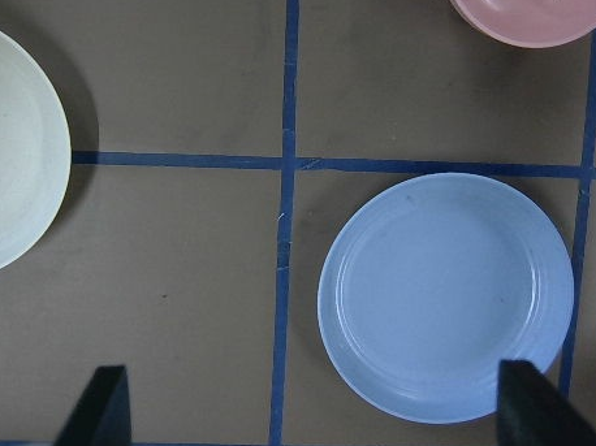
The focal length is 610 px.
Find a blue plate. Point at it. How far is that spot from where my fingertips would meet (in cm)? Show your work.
Where the fingertips would meet: at (308, 376), depth ~ 16.0 cm
Blue plate: at (448, 281), depth ~ 48.8 cm
Forward = object depth - fingertip depth = 48.8 - 16.0 = 32.8 cm
Right of the fingertips ~ 13.6 cm
Down from the fingertips ~ 4.1 cm
Total distance = sqrt(forward**2 + right**2 + down**2) = sqrt(32.8**2 + 13.6**2 + 4.1**2) = 35.7 cm
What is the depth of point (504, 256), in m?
0.49
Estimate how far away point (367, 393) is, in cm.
47.7
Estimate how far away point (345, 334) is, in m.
0.48
